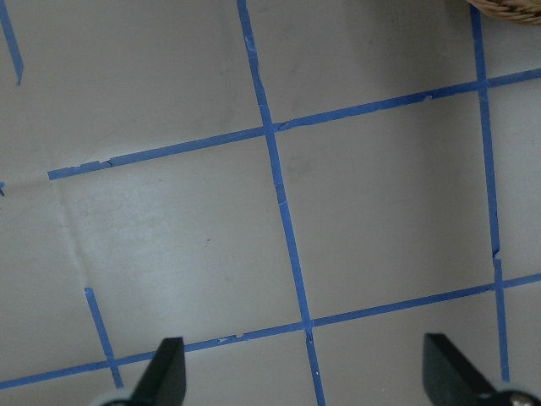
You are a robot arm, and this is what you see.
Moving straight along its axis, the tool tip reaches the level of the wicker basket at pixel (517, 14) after 20.1 cm.
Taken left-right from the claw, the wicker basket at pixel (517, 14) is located 20.0 cm right.
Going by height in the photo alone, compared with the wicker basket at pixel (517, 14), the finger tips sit lower.
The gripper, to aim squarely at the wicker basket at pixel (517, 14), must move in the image up.
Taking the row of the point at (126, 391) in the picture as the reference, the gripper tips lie above it.
